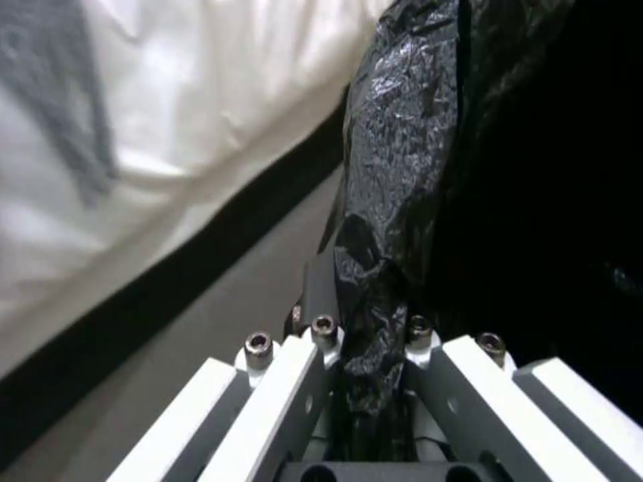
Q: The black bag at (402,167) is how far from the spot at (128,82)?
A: Just about 25.7 cm.
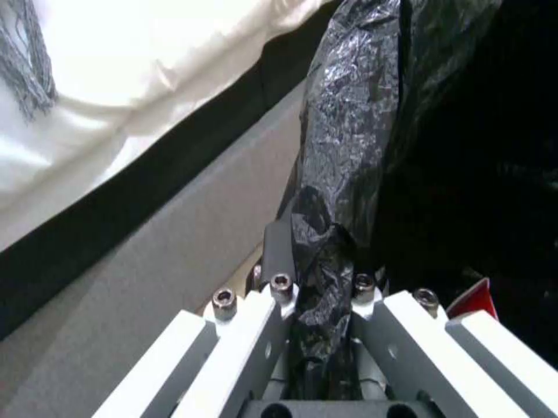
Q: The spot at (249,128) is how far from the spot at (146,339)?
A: Just about 34.1 cm.
